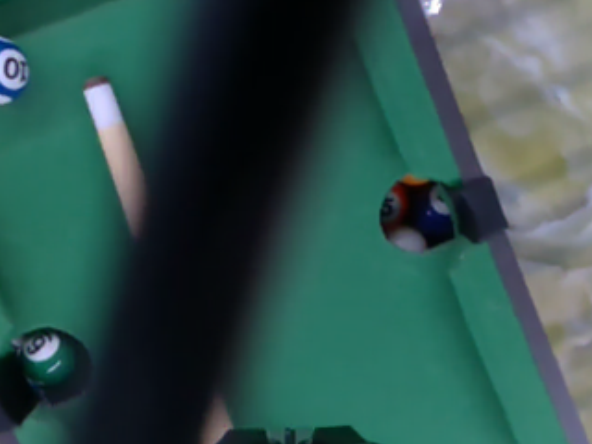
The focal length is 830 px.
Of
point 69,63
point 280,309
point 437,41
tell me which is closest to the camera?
point 69,63

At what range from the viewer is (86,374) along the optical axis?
14.48 inches

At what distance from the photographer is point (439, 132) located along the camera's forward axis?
335 millimetres

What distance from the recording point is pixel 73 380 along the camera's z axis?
0.368 m

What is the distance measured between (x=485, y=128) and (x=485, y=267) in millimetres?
90

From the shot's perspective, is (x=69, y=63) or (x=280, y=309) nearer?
(x=69, y=63)

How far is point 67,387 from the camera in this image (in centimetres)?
36.8

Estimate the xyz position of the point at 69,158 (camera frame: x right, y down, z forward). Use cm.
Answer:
(-9.4, -2.7, 34.9)

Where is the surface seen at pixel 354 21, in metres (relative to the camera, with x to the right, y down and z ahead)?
(0.023, -0.080, 0.335)

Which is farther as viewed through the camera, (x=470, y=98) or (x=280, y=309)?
(x=470, y=98)

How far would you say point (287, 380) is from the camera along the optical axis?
37.1cm

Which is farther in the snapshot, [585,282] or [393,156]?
[585,282]

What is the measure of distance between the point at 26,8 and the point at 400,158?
16.4 cm

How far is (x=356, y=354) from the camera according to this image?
0.370 metres

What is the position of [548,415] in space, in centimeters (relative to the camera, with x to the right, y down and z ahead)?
(10.8, 8.3, 35.9)

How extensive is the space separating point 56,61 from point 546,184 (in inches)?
9.35

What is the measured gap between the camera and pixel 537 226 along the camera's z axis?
0.417 m

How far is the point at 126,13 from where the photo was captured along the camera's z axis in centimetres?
34.1

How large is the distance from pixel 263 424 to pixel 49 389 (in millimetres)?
96

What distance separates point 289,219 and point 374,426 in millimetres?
102

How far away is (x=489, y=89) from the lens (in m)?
0.404

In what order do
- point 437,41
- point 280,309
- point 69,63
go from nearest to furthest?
point 69,63, point 280,309, point 437,41

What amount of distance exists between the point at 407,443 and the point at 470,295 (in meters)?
0.079
